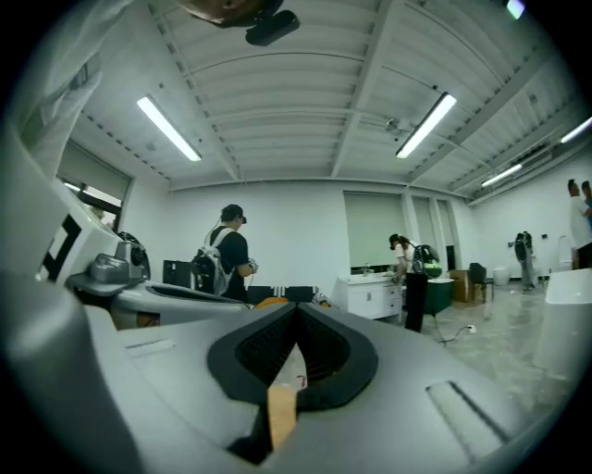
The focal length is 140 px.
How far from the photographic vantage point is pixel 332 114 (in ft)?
4.539

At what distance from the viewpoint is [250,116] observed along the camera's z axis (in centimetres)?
138.1

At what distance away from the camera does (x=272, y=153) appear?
2.107 m

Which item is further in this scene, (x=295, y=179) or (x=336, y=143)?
(x=295, y=179)

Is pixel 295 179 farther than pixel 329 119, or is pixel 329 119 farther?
pixel 295 179

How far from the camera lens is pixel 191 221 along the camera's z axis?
249.7 cm

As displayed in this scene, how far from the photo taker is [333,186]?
2656mm

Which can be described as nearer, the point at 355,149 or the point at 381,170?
the point at 355,149

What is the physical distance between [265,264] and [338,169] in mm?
2110

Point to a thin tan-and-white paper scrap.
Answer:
(280,408)

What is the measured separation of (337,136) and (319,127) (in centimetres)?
31.7

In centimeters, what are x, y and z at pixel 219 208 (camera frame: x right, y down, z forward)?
(-156.0, -53.7, 256.3)

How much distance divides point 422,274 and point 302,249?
1.790 m

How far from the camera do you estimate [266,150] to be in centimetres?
203.3

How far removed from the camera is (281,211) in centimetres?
256.0

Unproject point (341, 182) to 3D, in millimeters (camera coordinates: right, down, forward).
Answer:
(904, -1075, 2675)

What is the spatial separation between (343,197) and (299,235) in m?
1.159

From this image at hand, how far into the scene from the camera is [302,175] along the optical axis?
2505mm
